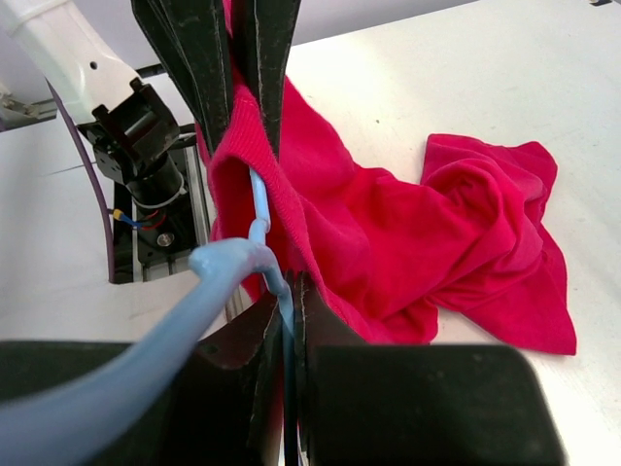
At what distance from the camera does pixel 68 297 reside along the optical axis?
42.2cm

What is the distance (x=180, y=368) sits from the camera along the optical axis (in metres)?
0.041

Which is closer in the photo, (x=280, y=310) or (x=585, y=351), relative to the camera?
(x=280, y=310)

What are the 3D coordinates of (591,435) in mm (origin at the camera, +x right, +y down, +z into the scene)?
(22, 16, 29)

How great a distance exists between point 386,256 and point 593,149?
1.064 ft

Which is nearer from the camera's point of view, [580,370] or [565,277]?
[580,370]

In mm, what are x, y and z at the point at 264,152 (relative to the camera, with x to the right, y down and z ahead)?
(-13, -24, 113)

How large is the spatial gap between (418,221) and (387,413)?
0.340 metres

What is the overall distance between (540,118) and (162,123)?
480mm

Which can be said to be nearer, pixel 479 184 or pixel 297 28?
pixel 479 184

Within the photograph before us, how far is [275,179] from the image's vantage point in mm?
118

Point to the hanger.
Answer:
(225, 267)

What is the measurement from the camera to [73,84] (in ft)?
1.088

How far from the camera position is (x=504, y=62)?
23.25 inches

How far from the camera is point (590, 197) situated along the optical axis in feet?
1.399

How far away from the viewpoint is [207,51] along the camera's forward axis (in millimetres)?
102

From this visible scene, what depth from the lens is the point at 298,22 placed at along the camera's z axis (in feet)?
2.248

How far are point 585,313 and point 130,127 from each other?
0.466 meters
